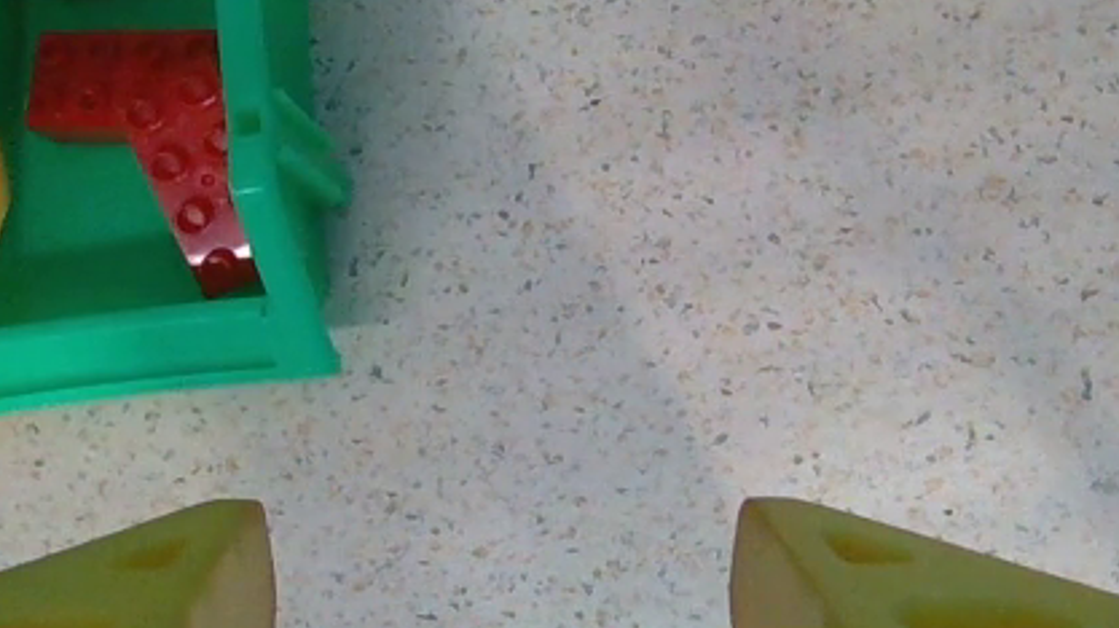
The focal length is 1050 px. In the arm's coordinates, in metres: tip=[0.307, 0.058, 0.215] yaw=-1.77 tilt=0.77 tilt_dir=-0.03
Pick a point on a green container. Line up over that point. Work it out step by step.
Green container: at (71, 245)
Spot straight below the gripper: (624, 507)
Gap right in the image: about -0.169 m
Gap up in the image: about 0.080 m
Image right, in the arm's axes = (cos(yaw), sin(yaw)) = (cos(-1.77), sin(-1.77)) = (-0.198, -0.980)
Image up, in the arm's axes = (-sin(yaw), cos(yaw)) = (0.980, -0.198)
Move = gap right * image right + gap up * image up = -0.169 * (-0.198, -0.980) + 0.080 * (0.980, -0.198) = (0.112, 0.150) m
New position = tip + move = (0.307, 0.058) + (0.112, 0.150) = (0.419, 0.208) m
Length of the move = sqrt(0.112^2 + 0.150^2) = 0.187 m
Lined up before the move (within 0.02 m)? 0.187 >= 0.02, so no
